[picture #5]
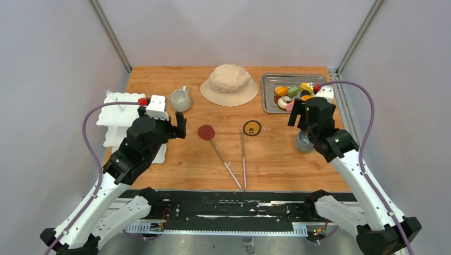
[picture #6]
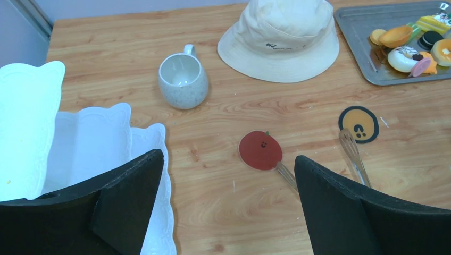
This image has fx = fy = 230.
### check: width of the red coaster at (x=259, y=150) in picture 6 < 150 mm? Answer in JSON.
{"value": true}

